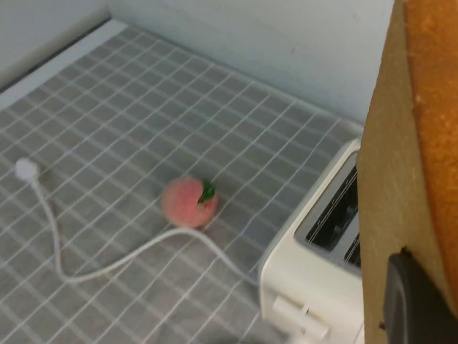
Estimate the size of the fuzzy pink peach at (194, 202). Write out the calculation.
Actual size ≈ 7.6 cm
Endpoints: (161, 202), (216, 202)
Size in the image = 216 − 161 = 55 px
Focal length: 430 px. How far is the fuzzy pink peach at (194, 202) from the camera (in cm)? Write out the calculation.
Depth = focal length × actual size / size in the image = 430 × 7.6 / 55 = 59.4 cm
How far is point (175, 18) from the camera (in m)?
0.86
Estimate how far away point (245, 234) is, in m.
0.62
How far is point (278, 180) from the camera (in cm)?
67.1
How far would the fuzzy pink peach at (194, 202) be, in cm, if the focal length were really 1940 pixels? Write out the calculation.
Depth = focal length × actual size / size in the image = 1940 × 7.6 / 55 = 268.1 cm
